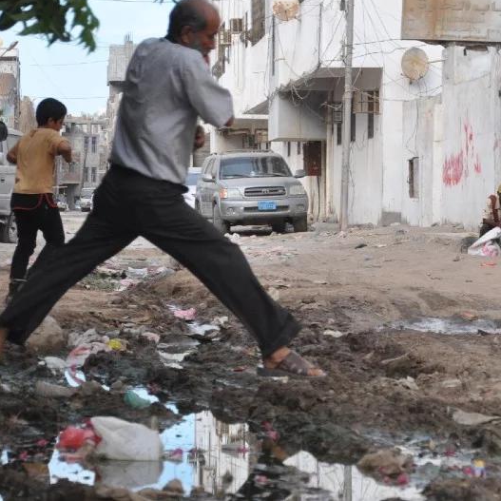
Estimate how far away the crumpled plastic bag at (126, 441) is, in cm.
436.3
